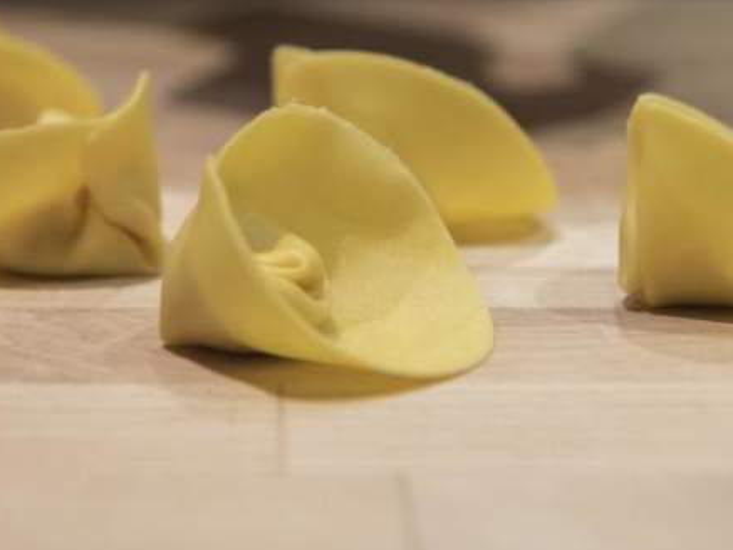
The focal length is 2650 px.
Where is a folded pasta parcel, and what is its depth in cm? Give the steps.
Pixel: (322, 255)
Endpoints: (198, 205), (490, 326)
Apparent size = √((490 − 198)² + (326 − 205)²) = 316 px
Real size ≈ 5.2 cm
Distance from the camera = focal length × real size / apparent size = 2650 × 5.2 / 316 = 43.6 cm
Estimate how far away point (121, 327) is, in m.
0.441
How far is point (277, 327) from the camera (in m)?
0.417
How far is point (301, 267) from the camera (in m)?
0.430
